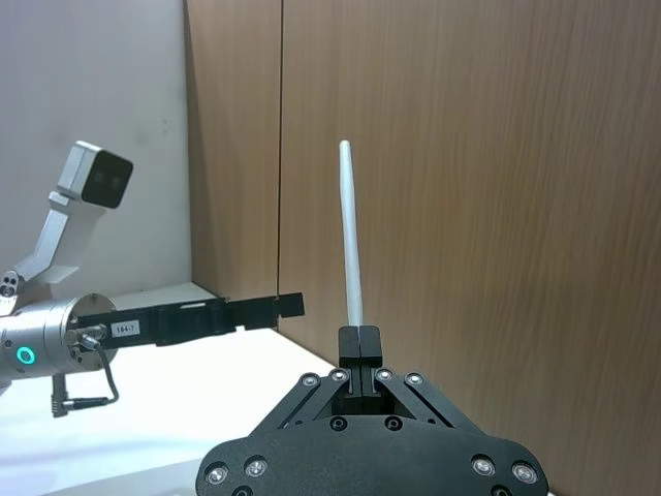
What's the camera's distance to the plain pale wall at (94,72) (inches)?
approximately 30.8in
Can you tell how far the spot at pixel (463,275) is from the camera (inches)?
approximately 18.2in
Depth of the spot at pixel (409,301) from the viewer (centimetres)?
approximately 52.4cm
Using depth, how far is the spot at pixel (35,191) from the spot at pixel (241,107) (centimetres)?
approximately 42.6cm
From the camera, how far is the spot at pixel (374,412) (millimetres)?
approximately 137mm
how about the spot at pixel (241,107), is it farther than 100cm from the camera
no
